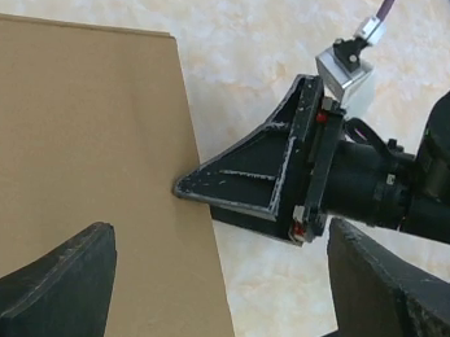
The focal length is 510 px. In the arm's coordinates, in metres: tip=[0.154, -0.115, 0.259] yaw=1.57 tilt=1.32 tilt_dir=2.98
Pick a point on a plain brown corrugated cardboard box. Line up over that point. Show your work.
Plain brown corrugated cardboard box: pixel (56, 127)
Where the gripper would land: (28, 317)
Gap right in the image: about -0.012 m, after correcting for the viewing angle (in raw pixels, the point is right of the landing spot)
Gap up in the image: about 0.114 m
Image right, in the arm's axes = (cos(yaw), sin(yaw)) = (cos(1.57), sin(1.57)) = (0.001, 1.000)
Image up, in the arm's axes = (-sin(yaw), cos(yaw)) = (-1.000, 0.001)
Move = gap right * image right + gap up * image up = -0.012 * (0.001, 1.000) + 0.114 * (-1.000, 0.001) = (-0.114, -0.012) m
Goal = tip + move = (0.154, -0.115) + (-0.114, -0.012) = (0.040, -0.127) m
Distance to move = sqrt((-0.114)^2 + (-0.012)^2) = 0.115 m
Lined up to begin with (within 0.02 m)? 0.115 >= 0.02, so no
